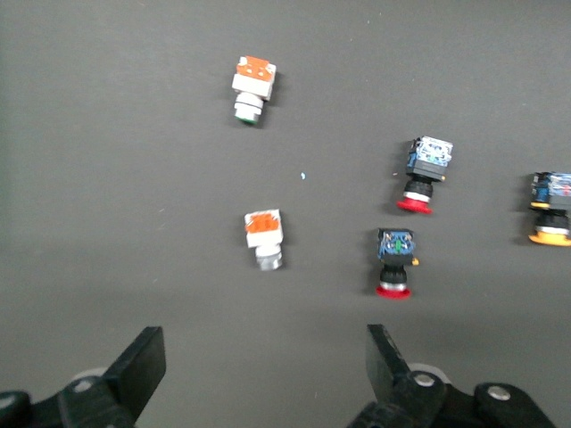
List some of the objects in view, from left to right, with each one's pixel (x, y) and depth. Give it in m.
white orange connector: [253, 80]; 0.350 m
white orange connector: [264, 232]; 0.372 m

